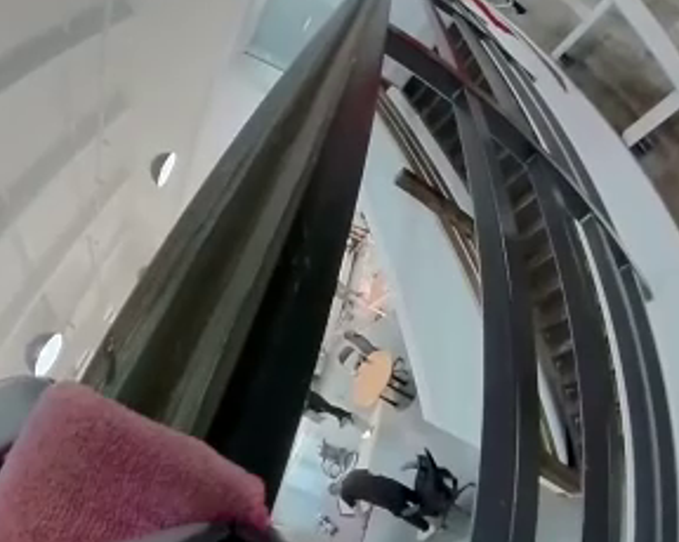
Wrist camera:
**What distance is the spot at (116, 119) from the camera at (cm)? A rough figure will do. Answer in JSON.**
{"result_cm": 397}

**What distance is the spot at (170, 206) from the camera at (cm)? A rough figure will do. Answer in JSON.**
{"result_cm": 583}

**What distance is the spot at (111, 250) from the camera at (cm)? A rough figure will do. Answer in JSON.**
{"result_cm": 515}

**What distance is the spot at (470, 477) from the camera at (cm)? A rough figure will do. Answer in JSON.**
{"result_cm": 329}

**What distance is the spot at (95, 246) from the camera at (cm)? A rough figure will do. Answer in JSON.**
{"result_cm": 462}

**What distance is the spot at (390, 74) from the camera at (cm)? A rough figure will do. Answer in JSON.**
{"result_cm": 455}

